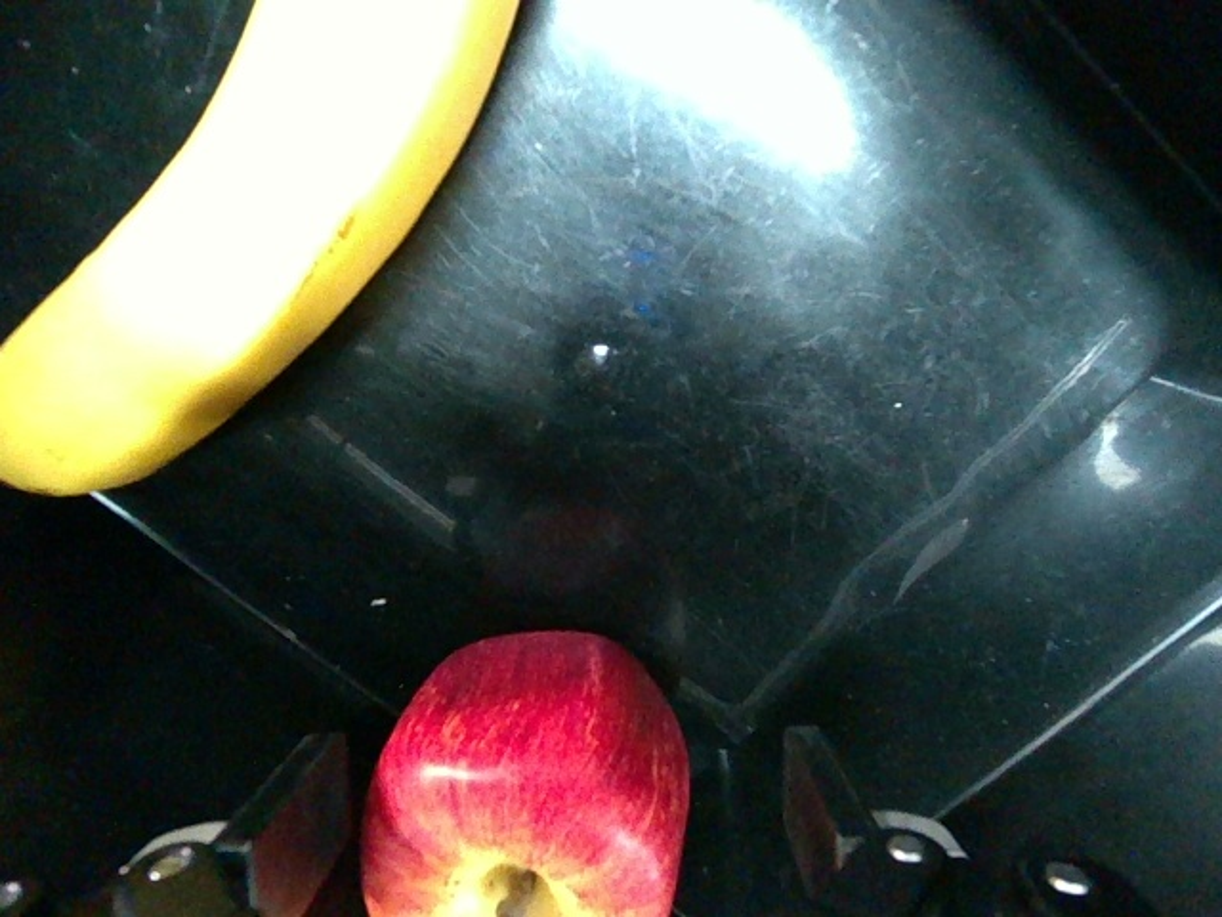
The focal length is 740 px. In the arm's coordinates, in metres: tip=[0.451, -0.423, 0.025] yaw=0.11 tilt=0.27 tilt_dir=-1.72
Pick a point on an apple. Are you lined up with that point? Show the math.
Apple: at (527, 784)
Spot straight below the gripper: (570, 746)
Error right in the picture ≈ -0.005 m
Error up in the picture ≈ 0.012 m (measured parallel to the ground, though from here the point appears below the landing spot)
Picture right, in the arm's axes = (cos(yaw), sin(yaw)) = (cos(0.11), sin(0.11)) = (0.994, 0.110)
Picture up, in the arm's axes = (-sin(yaw), cos(yaw)) = (-0.110, 0.994)
Move = error right × picture right + error up × picture up = -0.005 × (0.994, 0.110) + 0.012 × (-0.110, 0.994) = (-0.006, 0.011) m
Goal = tip + move = (0.451, -0.423) + (-0.006, 0.011) = (0.445, -0.412) m
Distance to move = √((-0.006)² + 0.011²) = 0.013 m
Lined up (within 0.02 m)? 0.013 < 0.02, so yes
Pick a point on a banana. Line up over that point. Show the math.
Banana: at (247, 247)
Spot straight below the gripper: (570, 746)
Error right in the picture ≈ -0.051 m
Error up in the picture ≈ 0.108 m
Picture right, in the arm's axes = (cos(yaw), sin(yaw)) = (cos(0.11), sin(0.11)) = (0.994, 0.110)
Picture up, in the arm's axes = (-sin(yaw), cos(yaw)) = (-0.110, 0.994)
Move = error right × picture right + error up × picture up = -0.051 × (0.994, 0.110) + 0.108 × (-0.110, 0.994) = (-0.063, 0.102) m
Goal = tip + move = (0.451, -0.423) + (-0.063, 0.102) = (0.388, -0.321) m
Distance to move = √((-0.063)² + 0.102²) = 0.120 m
Lined up already (within 0.02 m)? 0.120 ≥ 0.02, so no
